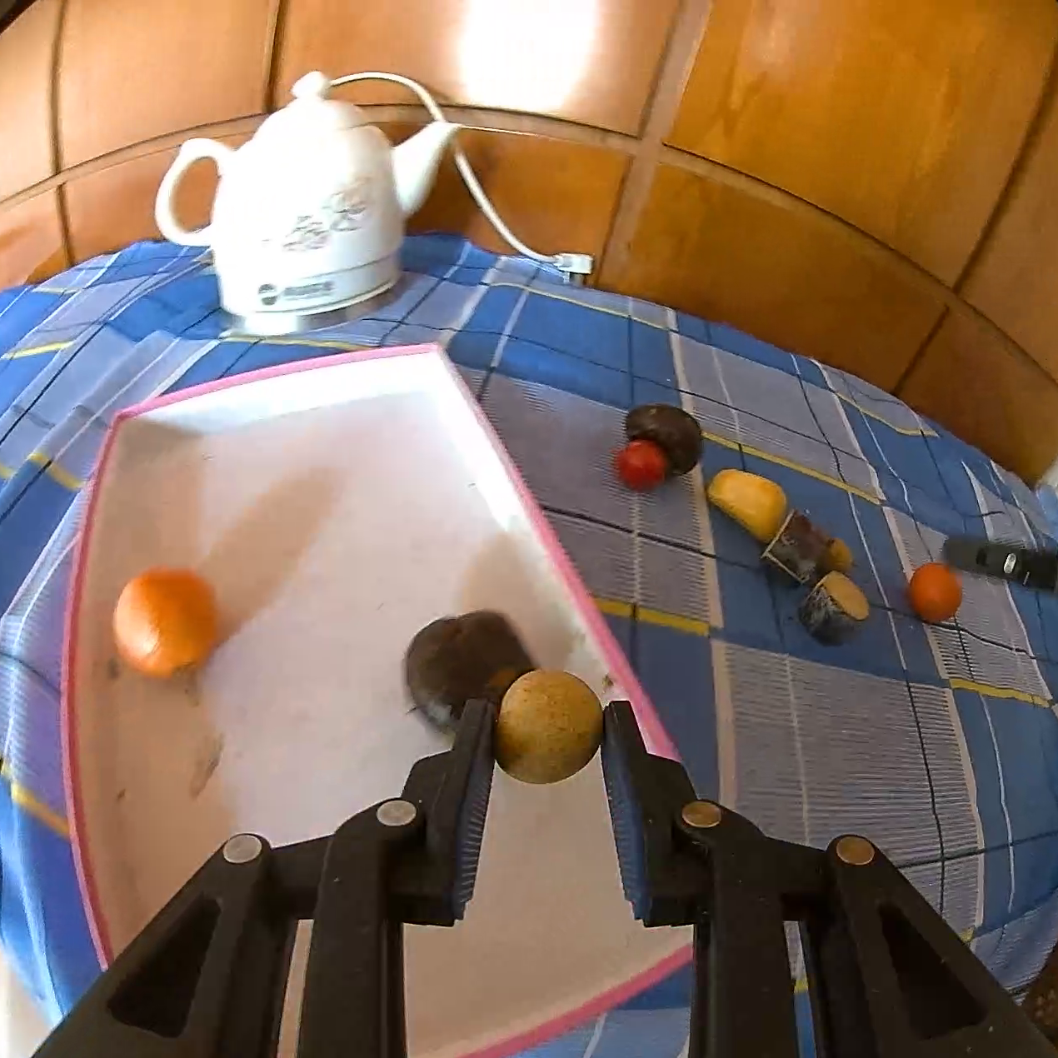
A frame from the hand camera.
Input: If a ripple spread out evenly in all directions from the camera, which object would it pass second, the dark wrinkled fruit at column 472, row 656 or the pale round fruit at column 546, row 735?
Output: the dark wrinkled fruit
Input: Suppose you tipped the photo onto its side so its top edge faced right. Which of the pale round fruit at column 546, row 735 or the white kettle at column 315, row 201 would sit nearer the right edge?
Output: the white kettle
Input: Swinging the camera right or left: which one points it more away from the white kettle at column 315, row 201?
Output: right
